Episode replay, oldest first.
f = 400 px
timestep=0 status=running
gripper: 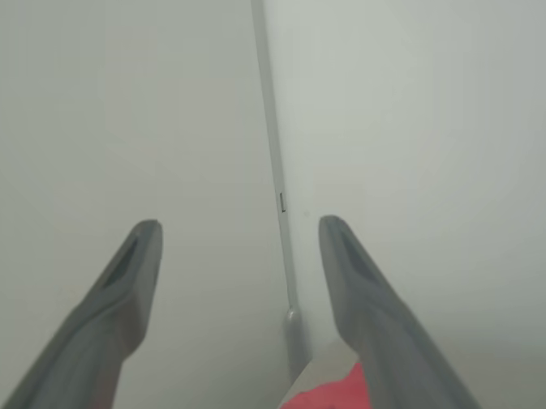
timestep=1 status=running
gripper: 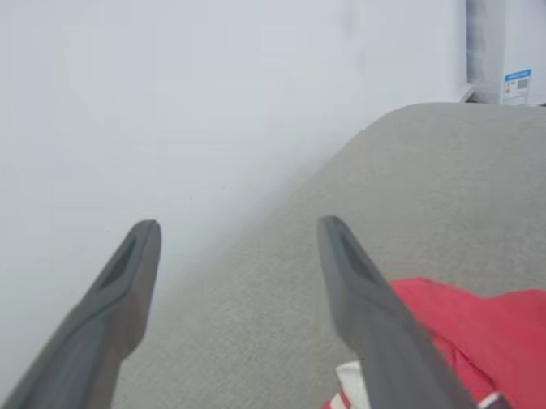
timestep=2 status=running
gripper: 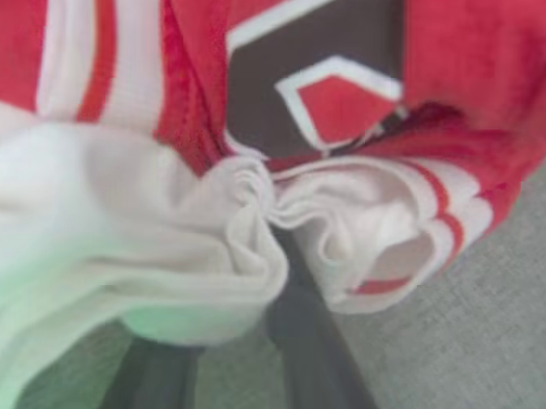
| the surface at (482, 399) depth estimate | 11 cm |
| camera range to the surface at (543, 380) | 11 cm |
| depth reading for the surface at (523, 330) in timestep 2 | 11 cm |
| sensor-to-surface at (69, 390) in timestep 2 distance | 9 cm |
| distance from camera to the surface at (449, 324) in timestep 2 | 11 cm |
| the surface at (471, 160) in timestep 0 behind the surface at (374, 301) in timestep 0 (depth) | 47 cm |
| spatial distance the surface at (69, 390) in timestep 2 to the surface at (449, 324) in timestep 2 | 10 cm |
